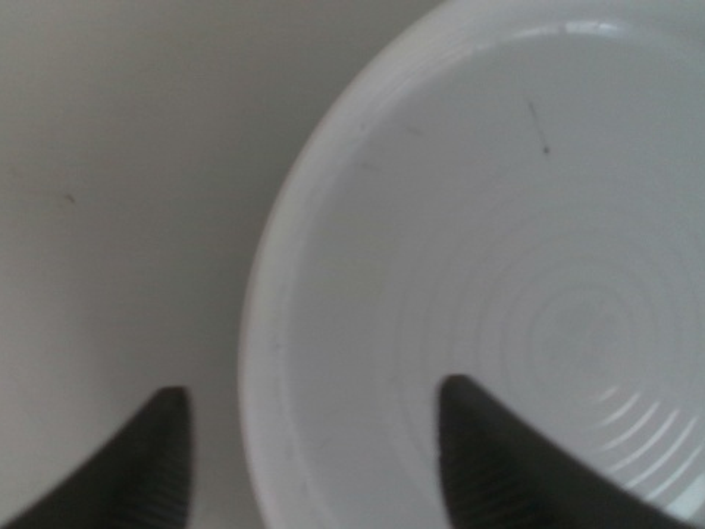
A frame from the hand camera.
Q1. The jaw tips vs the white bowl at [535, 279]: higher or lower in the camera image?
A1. Lower.

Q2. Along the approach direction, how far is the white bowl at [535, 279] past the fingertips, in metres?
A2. Roughly 0.059 m.

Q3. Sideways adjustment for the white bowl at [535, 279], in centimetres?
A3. Right 5.7 cm.

